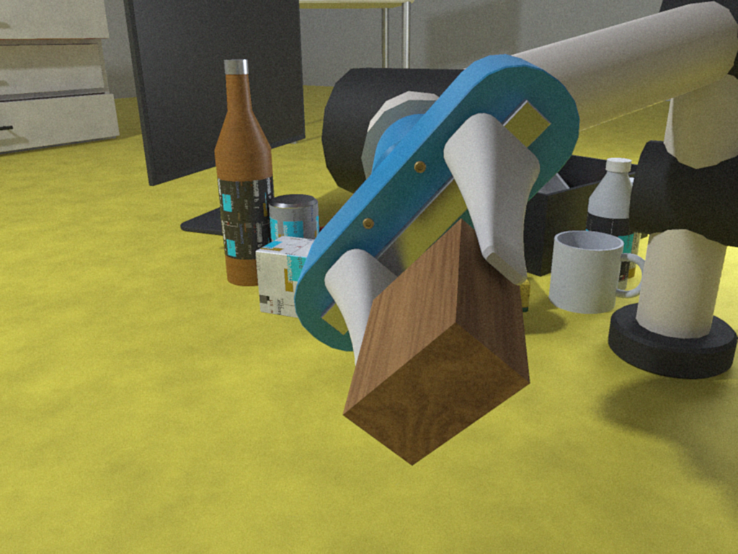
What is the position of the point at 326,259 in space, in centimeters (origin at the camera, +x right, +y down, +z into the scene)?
(-2.0, -0.8, 28.6)

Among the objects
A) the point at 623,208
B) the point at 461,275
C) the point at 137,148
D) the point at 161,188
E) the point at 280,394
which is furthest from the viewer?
the point at 137,148

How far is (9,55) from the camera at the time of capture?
1897 mm

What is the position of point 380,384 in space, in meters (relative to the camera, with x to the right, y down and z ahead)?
(0.003, 0.028, 0.161)

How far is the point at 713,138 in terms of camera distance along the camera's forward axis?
570 millimetres

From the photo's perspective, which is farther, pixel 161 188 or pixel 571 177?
pixel 161 188

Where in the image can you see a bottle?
(243, 179)

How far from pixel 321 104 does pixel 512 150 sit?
126.62 inches

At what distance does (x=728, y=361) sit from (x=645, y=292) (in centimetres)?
10.5

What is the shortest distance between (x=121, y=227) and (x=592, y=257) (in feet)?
2.769

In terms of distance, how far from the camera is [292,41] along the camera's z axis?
4.191 feet

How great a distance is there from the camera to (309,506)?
0.465 m

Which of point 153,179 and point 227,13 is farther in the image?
point 227,13

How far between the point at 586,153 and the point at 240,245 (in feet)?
4.356

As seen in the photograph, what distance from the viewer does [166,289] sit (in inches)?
34.36

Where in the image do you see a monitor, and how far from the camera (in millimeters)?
(196,80), 1009 millimeters

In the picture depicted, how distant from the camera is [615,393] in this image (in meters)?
0.607

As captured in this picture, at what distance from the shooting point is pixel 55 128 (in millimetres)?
2006

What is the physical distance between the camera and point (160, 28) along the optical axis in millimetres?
918
